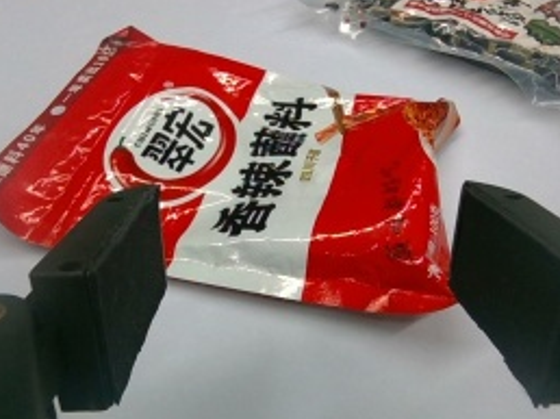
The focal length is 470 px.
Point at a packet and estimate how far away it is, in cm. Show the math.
Location: (287, 163)
Edge pixels: (31, 125), (442, 219)
Apparent span = √((442 - 31)² + (219 - 125)²) = 422 px
Actual span ≈ 20.6 cm
Depth = focal length × actual span / apparent span = 470 × 20.6 / 422 = 22.9 cm
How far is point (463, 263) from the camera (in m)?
0.106
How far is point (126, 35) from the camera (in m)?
0.282
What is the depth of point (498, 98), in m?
0.287
